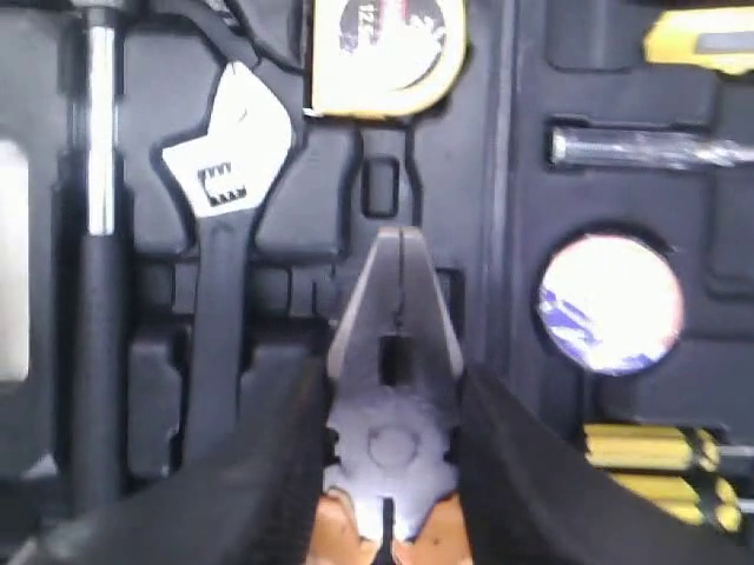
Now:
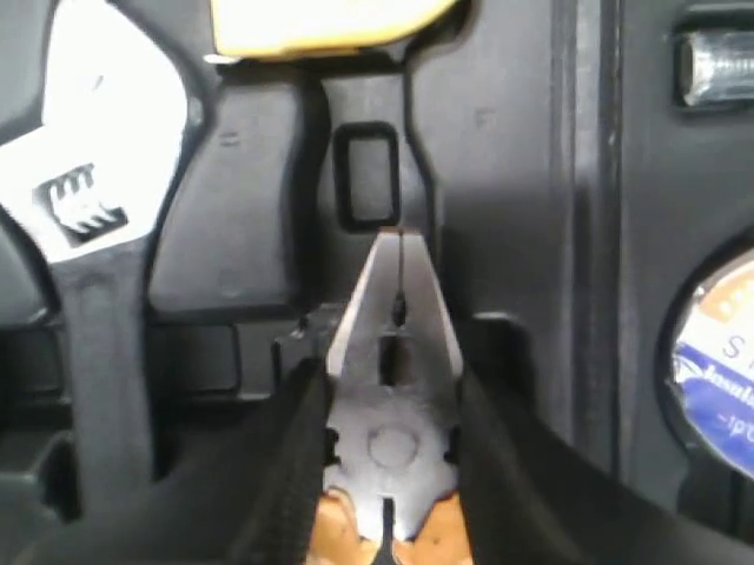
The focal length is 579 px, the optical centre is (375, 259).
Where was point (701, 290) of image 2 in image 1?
[556, 259]
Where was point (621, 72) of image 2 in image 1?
[519, 143]
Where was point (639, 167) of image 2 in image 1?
[525, 192]
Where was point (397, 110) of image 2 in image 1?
[401, 150]
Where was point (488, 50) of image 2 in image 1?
[453, 124]
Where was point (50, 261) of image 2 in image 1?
[196, 216]
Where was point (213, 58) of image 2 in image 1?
[309, 111]
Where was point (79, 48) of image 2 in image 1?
[233, 100]
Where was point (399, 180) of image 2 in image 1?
[399, 191]
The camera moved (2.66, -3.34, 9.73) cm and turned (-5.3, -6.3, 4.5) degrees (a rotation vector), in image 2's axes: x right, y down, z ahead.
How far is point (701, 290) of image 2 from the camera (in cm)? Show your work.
Match in image 1: (556, 259)
Lens distortion: small
Corrected for the turn = (556, 259) rotated by (5.3, 6.3, -4.5) degrees = (627, 187)
Shift in y = 187 − 290 = -103 px
Pixels from centre = 187 − 259 = -72 px
Depth = (focal length × move down − pixels from centre × move ahead) ÷ shift = (579 × (-3.34) − (-72) × 9.73) ÷ (-103) = (-1933.86 − (-700.56)) ÷ (-103) = -1233.3 ÷ (-103) = 12.0 cm
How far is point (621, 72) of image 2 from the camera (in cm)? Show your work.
Match in image 1: (519, 143)
Lens distortion: small
Corrected for the turn = (519, 143) rotated by (5.3, 6.3, -4.5) degrees = (581, 67)
Shift in x = 581 − 621 = -40 px
Pixels from centre = 581 − 375 = 206 px
Depth = (focal length × move right − pixels from centre × move ahead) ÷ shift = (579 × 2.66 − 206 × 9.73) ÷ (-40) = (1540.14 − 2004.38) ÷ (-40) = -464.24 ÷ (-40) = 11.6 cm
